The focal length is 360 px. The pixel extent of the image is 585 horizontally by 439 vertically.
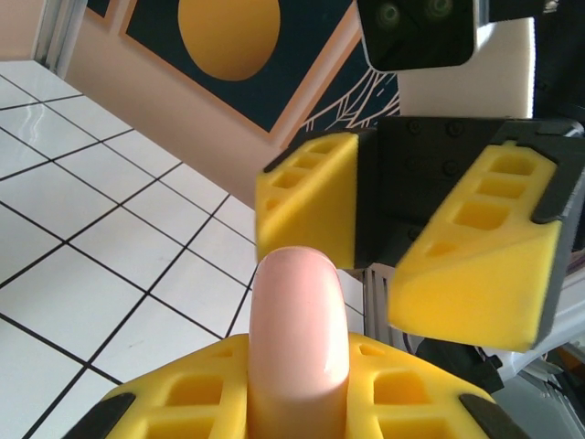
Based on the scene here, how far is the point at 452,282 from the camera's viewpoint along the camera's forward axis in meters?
0.08

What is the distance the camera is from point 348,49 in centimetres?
59.1

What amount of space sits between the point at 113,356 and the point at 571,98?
0.37 metres

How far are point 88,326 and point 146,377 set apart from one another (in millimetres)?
310

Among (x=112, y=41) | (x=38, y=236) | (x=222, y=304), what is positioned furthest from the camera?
(x=112, y=41)

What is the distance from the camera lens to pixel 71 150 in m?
0.49

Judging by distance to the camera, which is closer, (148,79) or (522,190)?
(522,190)

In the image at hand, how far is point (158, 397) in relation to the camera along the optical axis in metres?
0.06

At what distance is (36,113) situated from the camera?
0.51 m

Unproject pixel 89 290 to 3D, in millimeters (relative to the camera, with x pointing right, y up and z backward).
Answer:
(-199, -68, -354)

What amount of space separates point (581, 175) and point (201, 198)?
1.781ft

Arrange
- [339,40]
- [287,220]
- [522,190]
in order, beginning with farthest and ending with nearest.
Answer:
[339,40] → [287,220] → [522,190]

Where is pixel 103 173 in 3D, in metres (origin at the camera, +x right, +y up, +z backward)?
(-0.257, 0.066, -0.494)

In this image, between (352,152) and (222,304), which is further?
(222,304)

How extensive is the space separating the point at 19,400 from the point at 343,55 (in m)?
0.60

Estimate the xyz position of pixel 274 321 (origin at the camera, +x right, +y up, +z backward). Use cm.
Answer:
(-0.3, -1.9, -6.7)

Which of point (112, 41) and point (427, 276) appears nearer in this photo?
point (427, 276)

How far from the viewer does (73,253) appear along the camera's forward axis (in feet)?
1.23

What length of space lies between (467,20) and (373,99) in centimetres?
52.6

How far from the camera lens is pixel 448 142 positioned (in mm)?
138

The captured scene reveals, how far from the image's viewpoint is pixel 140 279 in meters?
0.40

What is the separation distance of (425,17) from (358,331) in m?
0.51

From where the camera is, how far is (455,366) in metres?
0.39
